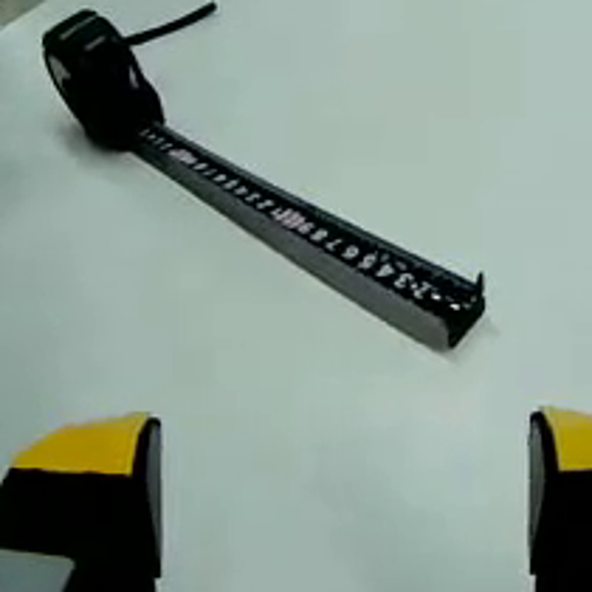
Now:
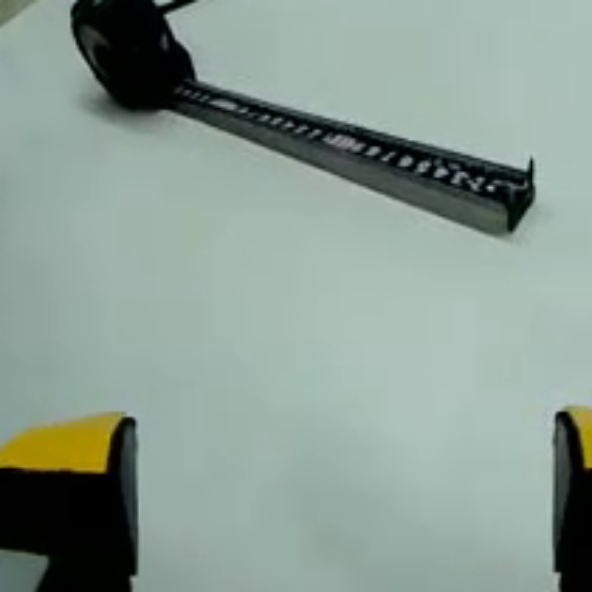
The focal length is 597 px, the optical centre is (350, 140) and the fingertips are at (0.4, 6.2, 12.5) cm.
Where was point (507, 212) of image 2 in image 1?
[448, 328]
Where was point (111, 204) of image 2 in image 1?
[71, 246]
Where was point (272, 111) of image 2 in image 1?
[228, 171]
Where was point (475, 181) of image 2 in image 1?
[419, 286]
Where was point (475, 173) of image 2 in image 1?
[420, 276]
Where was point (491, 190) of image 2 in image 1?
[435, 300]
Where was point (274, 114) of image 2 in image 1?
[231, 174]
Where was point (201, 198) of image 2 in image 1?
[147, 259]
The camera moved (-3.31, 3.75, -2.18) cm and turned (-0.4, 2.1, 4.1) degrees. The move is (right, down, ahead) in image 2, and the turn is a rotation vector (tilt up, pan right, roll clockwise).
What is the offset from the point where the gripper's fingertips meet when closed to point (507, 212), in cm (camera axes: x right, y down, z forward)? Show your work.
Match in image 1: (448, 328)
Lens distortion: small
With the camera's turn undone = (448, 328) rotated by (0.4, -2.1, -4.1) degrees = (438, 316)
Parallax in y = 316 − 212 = 104 px
Pixels from centre = 316 − 140 = 176 px
Depth = (focal length × move down − pixels from centre × move ahead) / parallax = (597 × 3.75 − 176 × (-2.18)) / 104 = (2238.75 − (-383.68)) / 104 = 2622.43 / 104 = 25.2 cm
Right of the camera ≈ 6.8 cm
Down from the camera ≈ 3.1 cm
Offset = (right, down, depth) − fingertips = (6.8, 3.1, 25.2) − (0.4, 6.2, 12.5) = (6.4, -3.1, 12.7) cm
Between the fingers? no
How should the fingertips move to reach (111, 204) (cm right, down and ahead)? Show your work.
Match in image 1: (71, 246)
Lens distortion: too large to triangulate
Estimated depth ≈ 33.9 cm
Right of the camera ≈ -14.4 cm
Down from the camera ≈ 3.9 cm
Offset = (right, down, depth) − fingertips = (-14.4, 3.9, 33.9) − (0.4, 6.2, 12.5) = (-14.8, -2.3, 21.4) cm
Between the fingers? no
